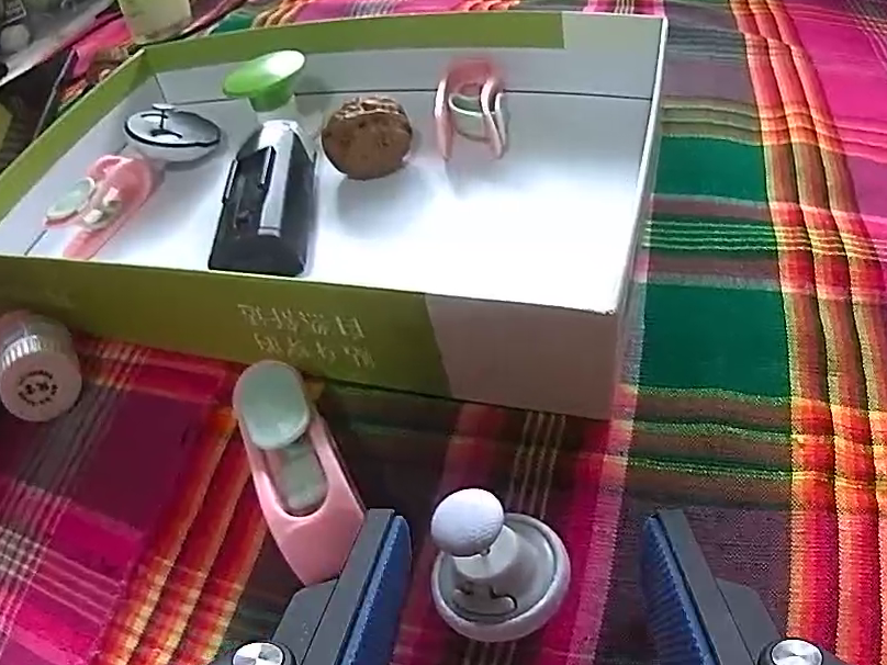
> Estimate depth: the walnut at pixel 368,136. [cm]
around 20.4 centimeters
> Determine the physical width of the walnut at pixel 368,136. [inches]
around 1.2 inches
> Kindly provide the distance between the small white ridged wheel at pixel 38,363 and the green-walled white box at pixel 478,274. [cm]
around 12.9 centimeters
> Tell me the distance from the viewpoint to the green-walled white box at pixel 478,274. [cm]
around 18.5 centimeters
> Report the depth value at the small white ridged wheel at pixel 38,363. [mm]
around 156 millimeters
